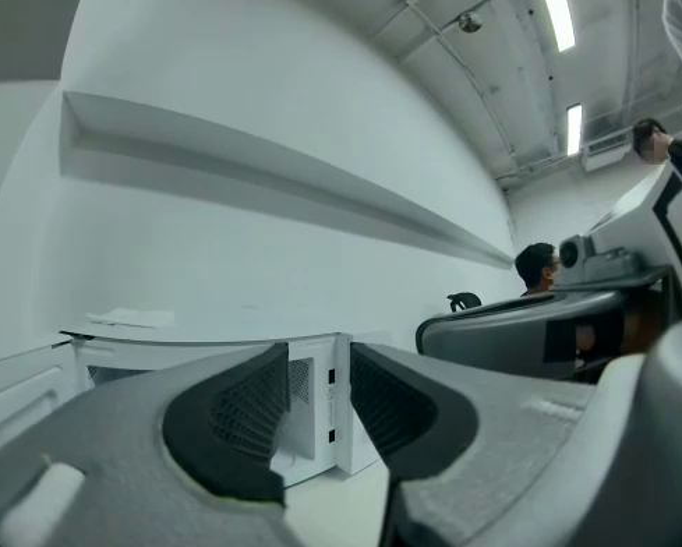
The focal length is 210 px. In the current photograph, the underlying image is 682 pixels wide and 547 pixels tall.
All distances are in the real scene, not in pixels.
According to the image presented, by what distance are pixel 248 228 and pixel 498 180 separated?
16.648 ft

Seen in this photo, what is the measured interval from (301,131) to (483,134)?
10.908 feet

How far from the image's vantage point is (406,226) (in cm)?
116.1

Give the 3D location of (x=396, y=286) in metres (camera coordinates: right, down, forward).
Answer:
(0.273, 0.068, 1.027)

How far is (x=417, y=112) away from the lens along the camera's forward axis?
1295 millimetres

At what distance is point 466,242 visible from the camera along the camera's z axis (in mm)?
1763

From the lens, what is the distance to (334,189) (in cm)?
79.0

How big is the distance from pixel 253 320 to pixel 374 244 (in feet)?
2.024

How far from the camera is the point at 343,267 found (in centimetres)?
82.2

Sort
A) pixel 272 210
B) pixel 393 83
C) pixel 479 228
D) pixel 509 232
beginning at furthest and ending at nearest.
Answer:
pixel 509 232 > pixel 479 228 > pixel 393 83 > pixel 272 210

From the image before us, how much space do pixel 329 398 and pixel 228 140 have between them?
25.50 inches

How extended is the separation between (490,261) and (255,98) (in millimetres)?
2969

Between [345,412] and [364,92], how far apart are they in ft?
4.167

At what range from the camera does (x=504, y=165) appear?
3103 mm

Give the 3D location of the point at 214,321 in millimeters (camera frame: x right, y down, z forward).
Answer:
(-334, 137, 507)

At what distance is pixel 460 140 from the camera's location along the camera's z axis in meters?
2.099

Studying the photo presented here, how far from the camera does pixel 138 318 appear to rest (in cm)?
26.5

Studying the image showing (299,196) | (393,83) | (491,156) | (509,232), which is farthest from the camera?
(509,232)

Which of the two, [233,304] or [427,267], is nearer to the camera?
[233,304]

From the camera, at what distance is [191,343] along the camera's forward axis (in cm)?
20.0

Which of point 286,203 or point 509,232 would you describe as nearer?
point 286,203

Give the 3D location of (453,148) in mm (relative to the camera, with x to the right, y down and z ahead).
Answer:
(1151, -1204, 1732)

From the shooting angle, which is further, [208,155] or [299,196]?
[299,196]
